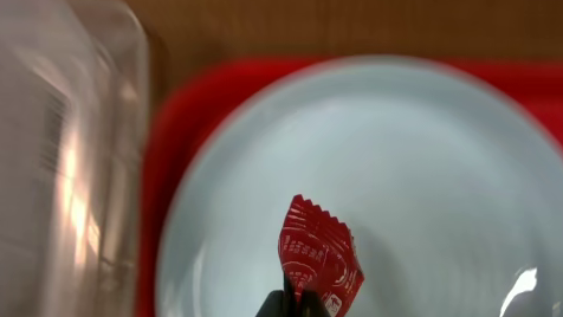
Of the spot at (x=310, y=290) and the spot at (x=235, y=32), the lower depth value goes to the spot at (x=310, y=290).
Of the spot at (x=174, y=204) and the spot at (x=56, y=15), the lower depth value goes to the spot at (x=174, y=204).
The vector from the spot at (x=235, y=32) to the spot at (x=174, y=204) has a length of 9.1cm.
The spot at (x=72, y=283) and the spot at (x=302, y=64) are 13.6cm apart.
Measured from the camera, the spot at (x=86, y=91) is 17.9cm away.
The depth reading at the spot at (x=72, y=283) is 16.2cm.
